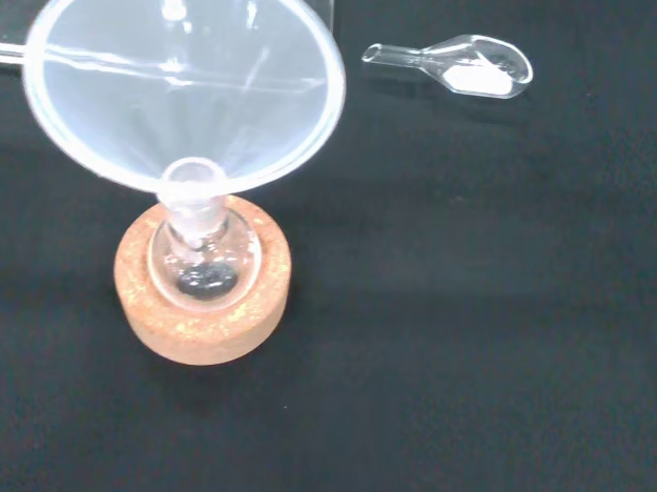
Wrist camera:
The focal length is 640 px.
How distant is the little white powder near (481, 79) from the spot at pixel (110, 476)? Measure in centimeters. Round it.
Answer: 31 cm
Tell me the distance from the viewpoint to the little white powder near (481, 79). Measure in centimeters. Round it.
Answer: 41 cm
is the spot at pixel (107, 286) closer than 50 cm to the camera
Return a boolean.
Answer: true
